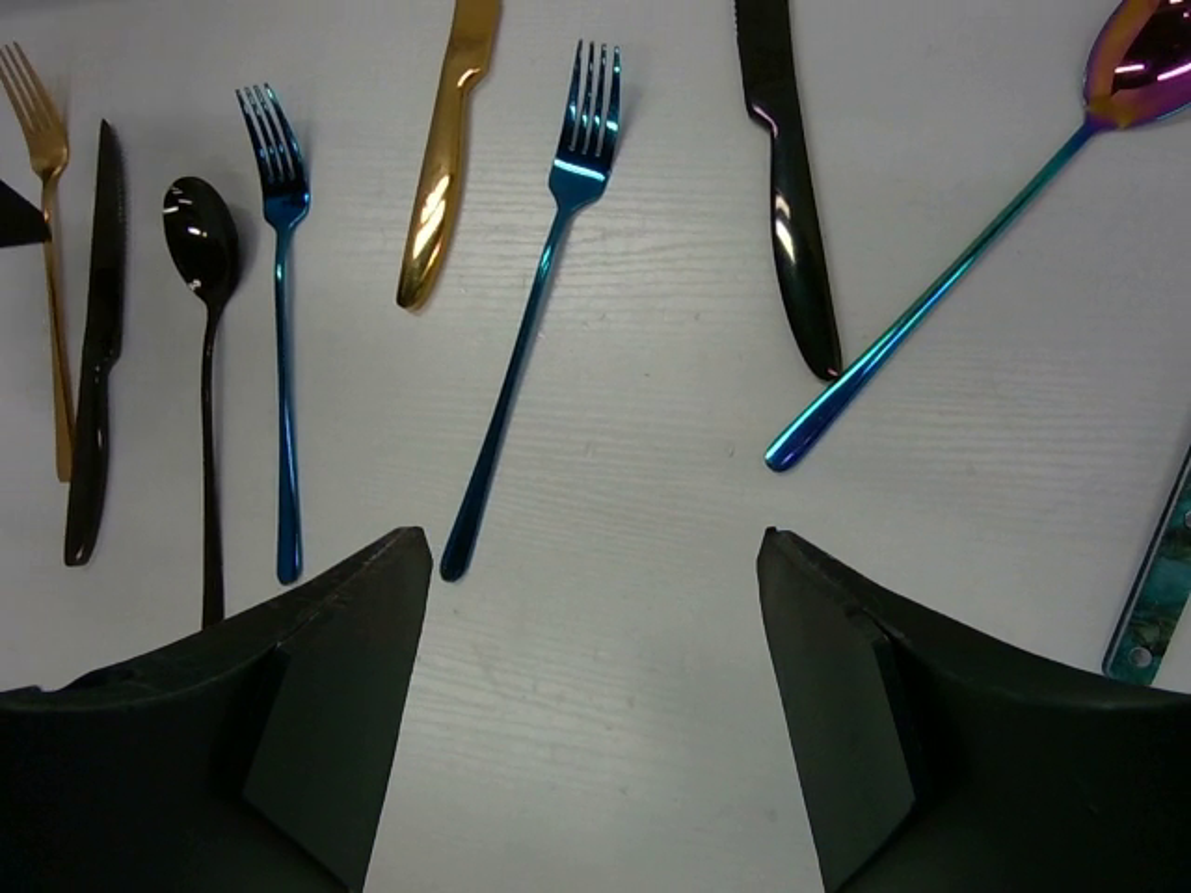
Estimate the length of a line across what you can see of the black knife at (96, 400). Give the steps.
Real size: about 20.3 cm
Endpoints: (82, 564), (118, 145)
Apparent size = sqrt((118 - 82)^2 + (564 - 145)^2) = 421 px
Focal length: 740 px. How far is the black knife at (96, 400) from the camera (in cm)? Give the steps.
Depth = focal length * real size / apparent size = 740 * 20.3 / 421 = 35.7 cm
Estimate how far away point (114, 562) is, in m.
0.34
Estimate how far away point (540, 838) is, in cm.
28.3
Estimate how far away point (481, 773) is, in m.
0.29
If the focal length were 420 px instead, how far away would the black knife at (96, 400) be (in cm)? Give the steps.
Depth = focal length * real size / apparent size = 420 * 20.3 / 421 = 20.3 cm
